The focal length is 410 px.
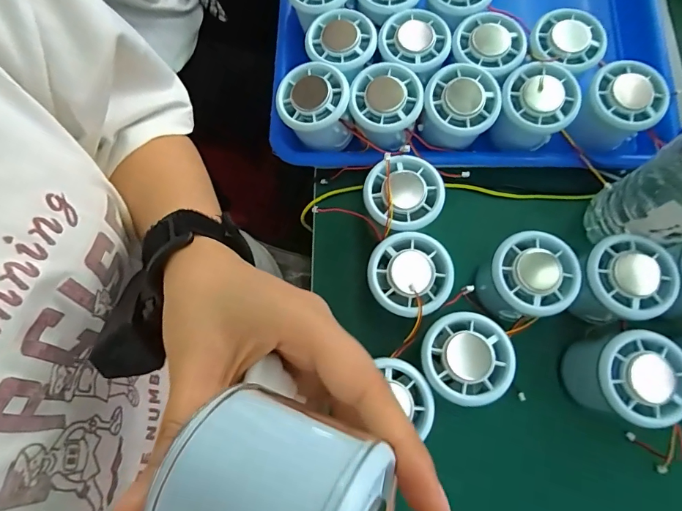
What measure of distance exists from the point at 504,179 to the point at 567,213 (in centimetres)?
6.0

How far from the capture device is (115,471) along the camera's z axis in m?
0.268

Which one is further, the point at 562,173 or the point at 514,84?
the point at 562,173

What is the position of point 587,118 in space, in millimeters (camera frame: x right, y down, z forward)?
(200, -111, 326)

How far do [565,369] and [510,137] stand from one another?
0.186 metres

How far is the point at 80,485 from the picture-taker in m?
0.243

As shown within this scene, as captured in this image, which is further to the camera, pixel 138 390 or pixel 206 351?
pixel 138 390

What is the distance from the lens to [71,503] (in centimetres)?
23.7

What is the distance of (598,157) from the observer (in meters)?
0.321

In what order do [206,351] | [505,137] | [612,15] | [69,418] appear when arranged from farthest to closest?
[612,15] > [505,137] > [69,418] > [206,351]

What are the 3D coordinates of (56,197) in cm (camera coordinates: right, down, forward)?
(-14.3, -2.9, 20.9)

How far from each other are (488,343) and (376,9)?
27.6cm

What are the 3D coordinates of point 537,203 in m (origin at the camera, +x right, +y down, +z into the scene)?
(0.168, -0.044, 0.346)

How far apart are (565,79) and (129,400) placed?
15.52 inches

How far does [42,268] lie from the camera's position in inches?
7.98

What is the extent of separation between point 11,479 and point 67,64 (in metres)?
0.215

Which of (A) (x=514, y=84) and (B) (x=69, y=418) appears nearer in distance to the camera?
(B) (x=69, y=418)

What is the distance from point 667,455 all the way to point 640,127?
0.765 feet

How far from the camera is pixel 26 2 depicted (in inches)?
8.08

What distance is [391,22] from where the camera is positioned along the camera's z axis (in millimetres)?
327

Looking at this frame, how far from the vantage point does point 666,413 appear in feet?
0.807

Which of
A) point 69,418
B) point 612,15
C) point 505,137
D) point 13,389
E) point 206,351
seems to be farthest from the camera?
point 612,15

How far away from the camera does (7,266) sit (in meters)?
0.193
